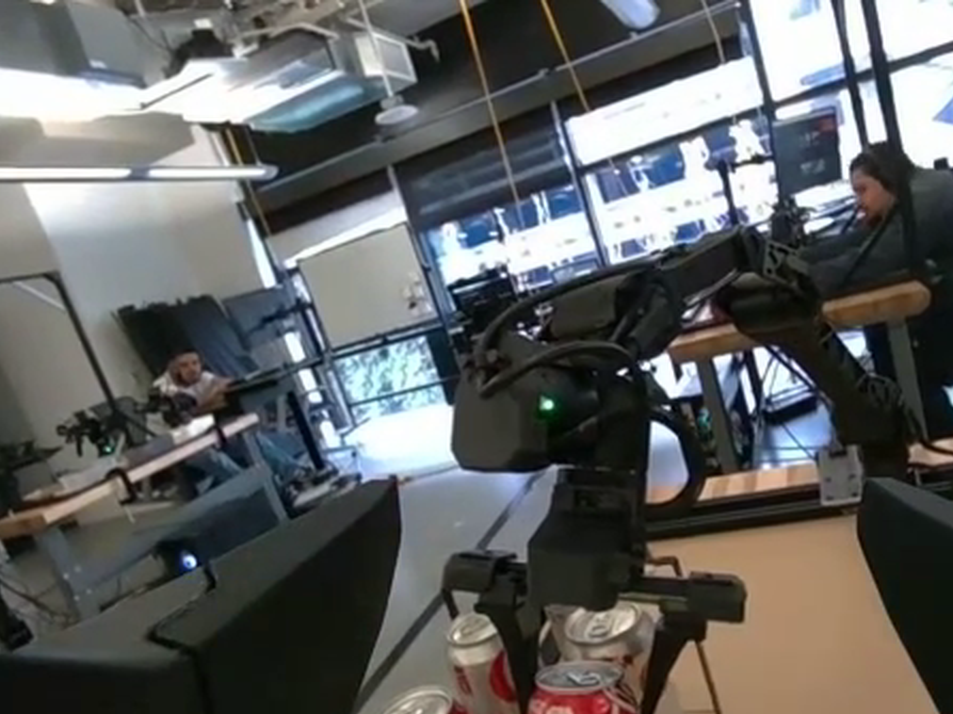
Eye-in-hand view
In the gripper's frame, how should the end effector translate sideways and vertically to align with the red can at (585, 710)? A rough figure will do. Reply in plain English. To center the red can at (585, 710) on the tool axis, the gripper moves 1 mm to the right and 255 mm down.
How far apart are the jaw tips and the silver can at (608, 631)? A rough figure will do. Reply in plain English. The straight-line distance between the gripper tips and the silver can at (608, 631) is 352 mm.
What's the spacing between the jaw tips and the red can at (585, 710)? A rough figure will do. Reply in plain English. The distance separating the red can at (585, 710) from the fingertips is 333 mm.
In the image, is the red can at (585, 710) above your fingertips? No.
